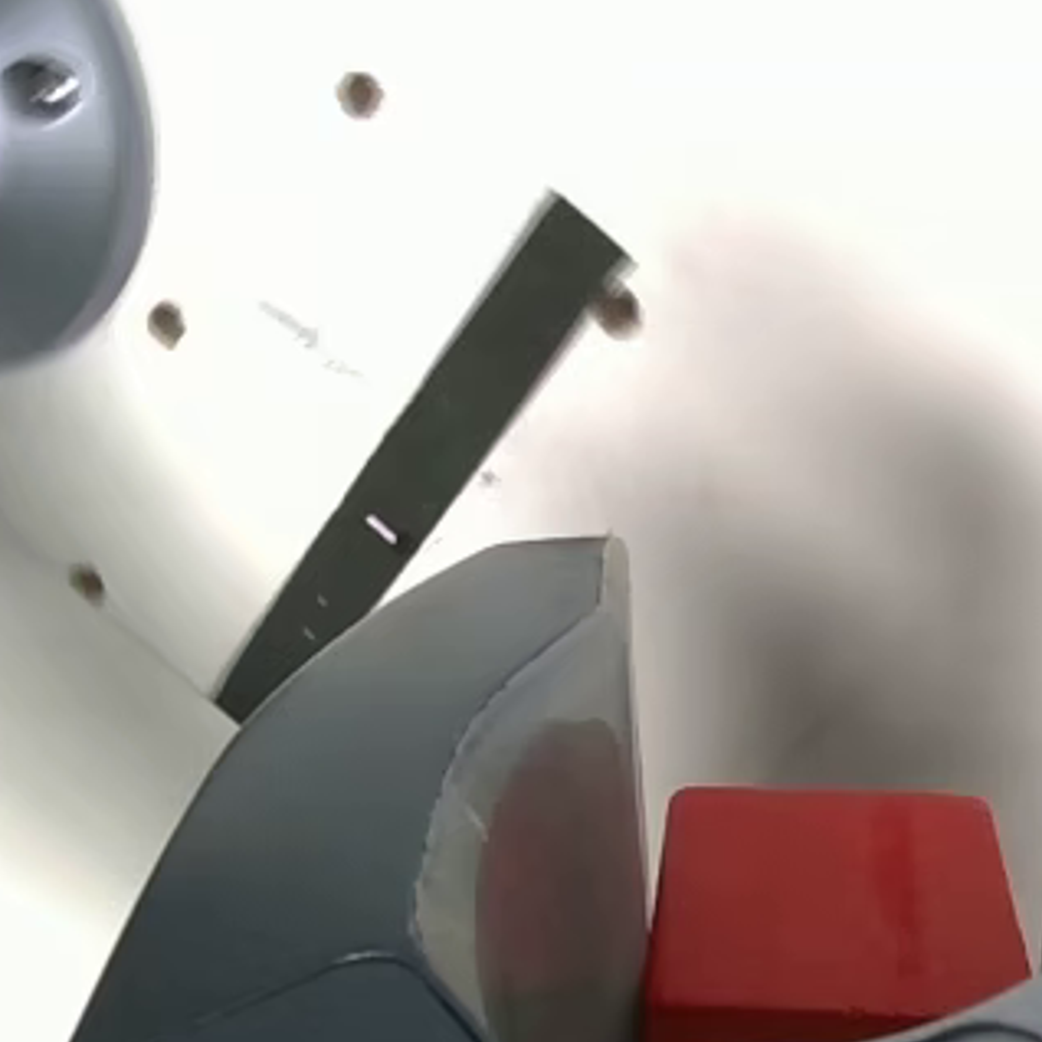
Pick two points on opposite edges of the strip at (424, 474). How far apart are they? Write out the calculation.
True size ~ 2.0 cm
Opposite edges: (377, 443), (456, 496)
Apparent size = sqrt((456 - 377)**2 + (496 - 443)**2) = 95 px
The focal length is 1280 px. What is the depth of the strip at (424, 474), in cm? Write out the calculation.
Distance from the camera = focal length * true size / apparent size = 1280 * 2.0 / 95 = 26.9 cm
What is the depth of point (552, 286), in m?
0.250
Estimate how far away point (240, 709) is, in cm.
31.2
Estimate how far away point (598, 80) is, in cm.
23.2
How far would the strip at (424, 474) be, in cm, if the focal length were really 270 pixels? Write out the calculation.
Distance from the camera = focal length * true size / apparent size = 270 * 2.0 / 95 = 5.7 cm
